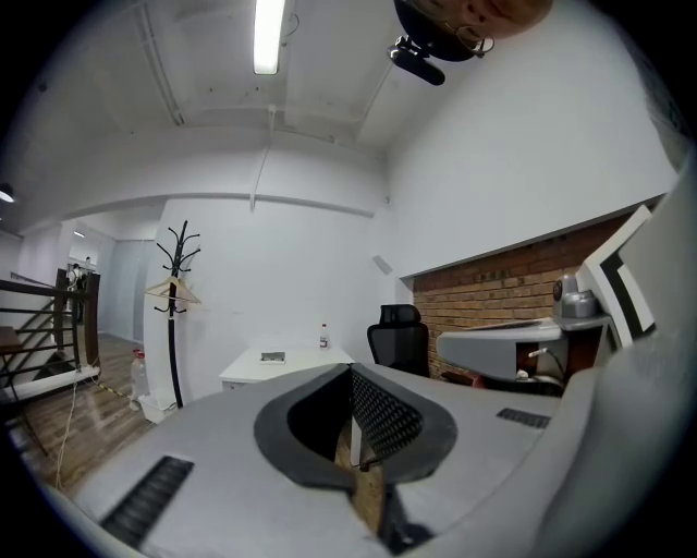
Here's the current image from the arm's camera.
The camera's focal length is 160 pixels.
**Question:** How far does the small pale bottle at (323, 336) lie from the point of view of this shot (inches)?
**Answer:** 52.6 in.

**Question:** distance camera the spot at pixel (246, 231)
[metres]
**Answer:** 1.401 m.

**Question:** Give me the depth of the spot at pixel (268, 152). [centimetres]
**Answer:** 152.7 cm.

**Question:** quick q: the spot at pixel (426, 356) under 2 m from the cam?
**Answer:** Yes.

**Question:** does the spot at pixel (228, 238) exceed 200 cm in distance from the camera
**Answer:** No.

